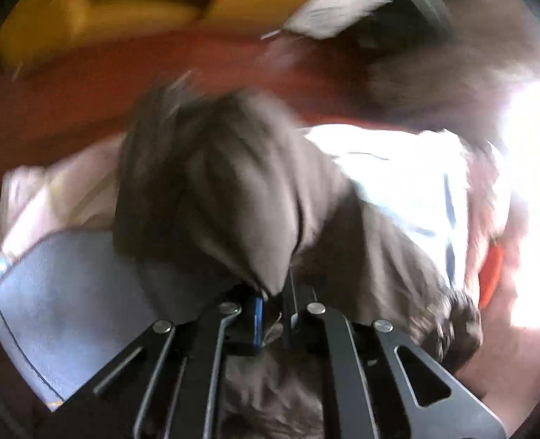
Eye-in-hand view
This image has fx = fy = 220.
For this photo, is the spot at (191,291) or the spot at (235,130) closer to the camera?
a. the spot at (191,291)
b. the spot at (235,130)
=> b.
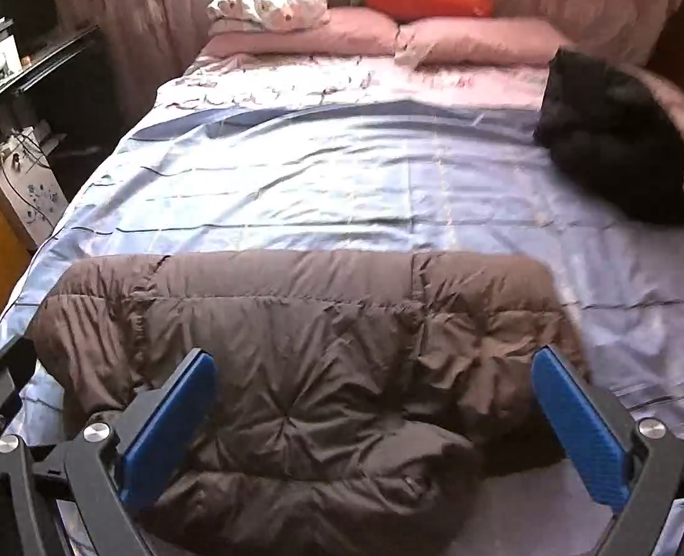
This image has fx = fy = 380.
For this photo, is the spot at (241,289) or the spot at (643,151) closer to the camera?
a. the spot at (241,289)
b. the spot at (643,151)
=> a.
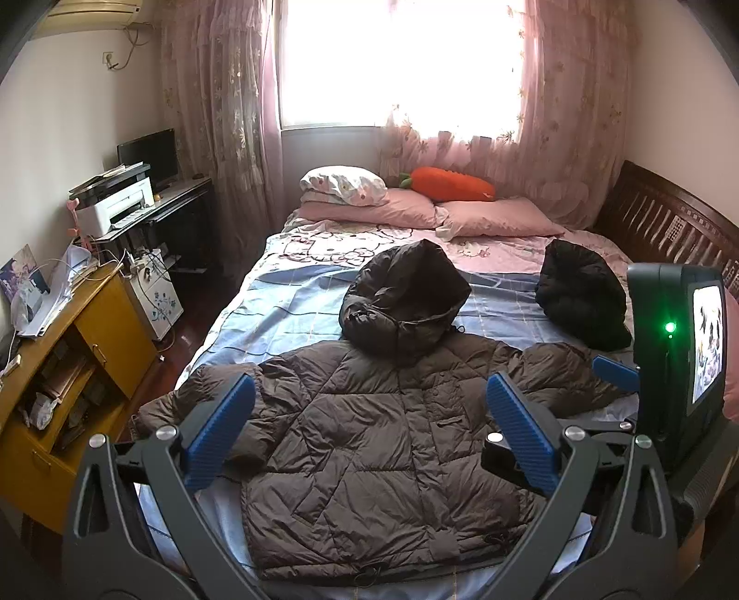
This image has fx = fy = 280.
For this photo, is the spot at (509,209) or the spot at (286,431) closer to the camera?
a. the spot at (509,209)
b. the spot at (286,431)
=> b.
